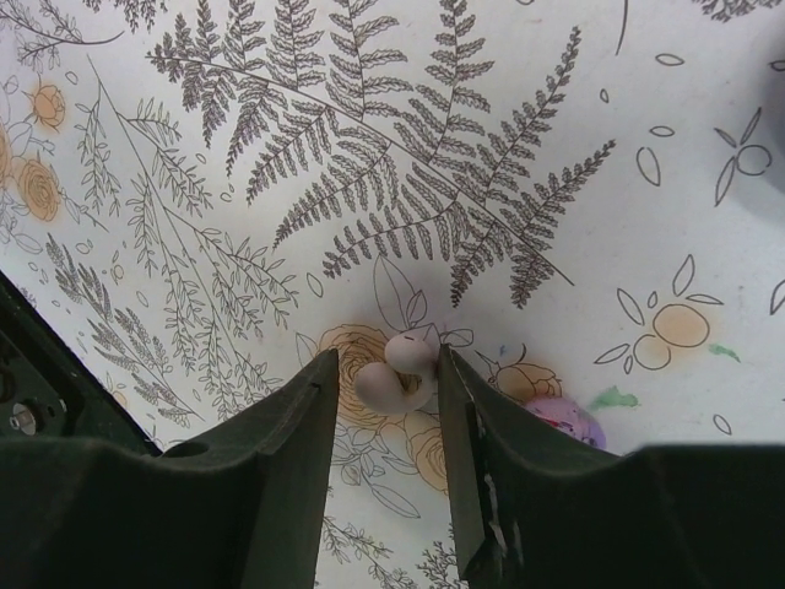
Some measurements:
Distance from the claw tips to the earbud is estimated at 1.1 cm.
